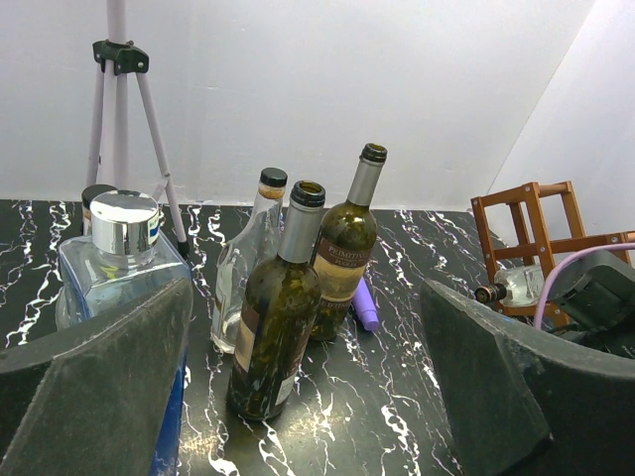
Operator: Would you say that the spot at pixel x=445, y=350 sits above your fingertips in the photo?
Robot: No.
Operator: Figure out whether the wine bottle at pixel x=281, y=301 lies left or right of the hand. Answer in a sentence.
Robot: To grasp the wine bottle at pixel x=281, y=301, the jaws have to slide left.
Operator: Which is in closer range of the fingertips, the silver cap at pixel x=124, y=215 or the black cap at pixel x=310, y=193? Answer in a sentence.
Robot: Of the silver cap at pixel x=124, y=215 and the black cap at pixel x=310, y=193, the one the claw is nearest to is the silver cap.
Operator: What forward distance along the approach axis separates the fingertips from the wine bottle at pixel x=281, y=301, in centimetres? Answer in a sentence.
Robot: In the gripper's forward direction, the gap from the tips to the wine bottle at pixel x=281, y=301 measures 10.3 cm.
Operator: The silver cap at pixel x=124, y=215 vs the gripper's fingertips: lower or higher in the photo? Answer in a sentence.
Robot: The silver cap at pixel x=124, y=215 is higher in the photo.
